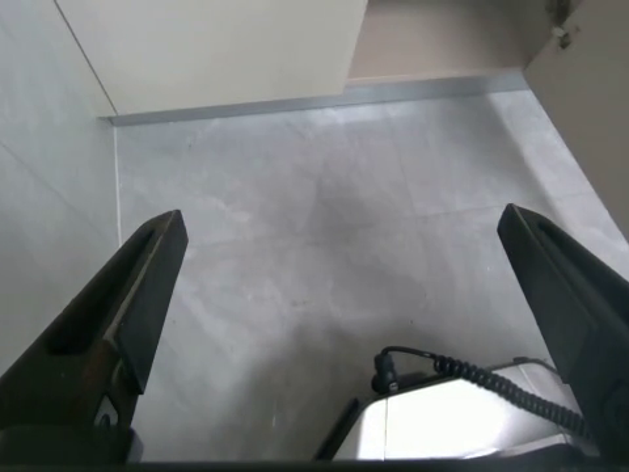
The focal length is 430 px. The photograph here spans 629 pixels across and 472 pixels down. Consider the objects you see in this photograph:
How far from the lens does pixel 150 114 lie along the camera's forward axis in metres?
0.793

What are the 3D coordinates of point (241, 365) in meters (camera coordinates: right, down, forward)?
(-0.121, 0.213, 0.708)

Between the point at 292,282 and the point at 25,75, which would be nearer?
the point at 25,75

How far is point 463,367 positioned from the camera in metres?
0.498

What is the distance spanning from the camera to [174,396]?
679 millimetres

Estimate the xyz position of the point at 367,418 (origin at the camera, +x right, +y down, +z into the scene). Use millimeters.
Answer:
(59, 204, 476)

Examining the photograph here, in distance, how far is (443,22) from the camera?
82.8 cm

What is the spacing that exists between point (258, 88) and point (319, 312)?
1.307ft

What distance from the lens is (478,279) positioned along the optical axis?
2.697 ft

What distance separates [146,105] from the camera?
71.0cm

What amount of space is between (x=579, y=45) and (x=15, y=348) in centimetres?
88.0

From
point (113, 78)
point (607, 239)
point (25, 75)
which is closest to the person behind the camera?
point (25, 75)

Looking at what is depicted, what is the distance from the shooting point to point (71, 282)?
0.527 meters

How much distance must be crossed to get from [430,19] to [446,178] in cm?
30.9

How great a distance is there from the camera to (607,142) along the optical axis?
709mm

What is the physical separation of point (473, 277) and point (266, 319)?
0.401m

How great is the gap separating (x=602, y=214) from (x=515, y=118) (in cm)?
27.2

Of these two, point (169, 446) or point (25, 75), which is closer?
point (25, 75)

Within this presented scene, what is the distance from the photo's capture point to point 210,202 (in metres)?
0.801

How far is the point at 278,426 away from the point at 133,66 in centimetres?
59.0

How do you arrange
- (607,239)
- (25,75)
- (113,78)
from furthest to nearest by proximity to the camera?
(607,239) > (113,78) > (25,75)

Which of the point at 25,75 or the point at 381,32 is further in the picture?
the point at 381,32

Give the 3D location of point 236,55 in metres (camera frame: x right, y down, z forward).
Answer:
(-0.117, -0.269, 0.642)
